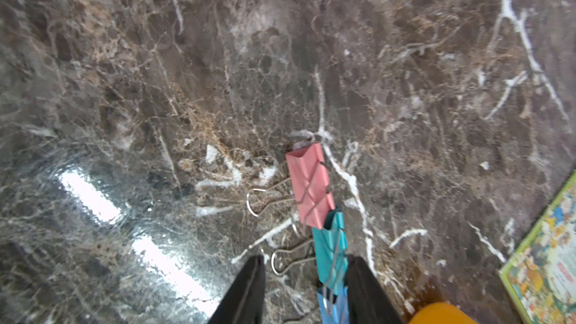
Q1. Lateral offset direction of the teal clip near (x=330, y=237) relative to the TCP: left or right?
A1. right

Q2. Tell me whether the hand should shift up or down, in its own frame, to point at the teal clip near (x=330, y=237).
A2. down

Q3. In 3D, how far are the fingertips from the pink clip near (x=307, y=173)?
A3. approximately 0.077 meters

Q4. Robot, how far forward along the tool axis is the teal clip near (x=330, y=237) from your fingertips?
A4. approximately 0.064 meters

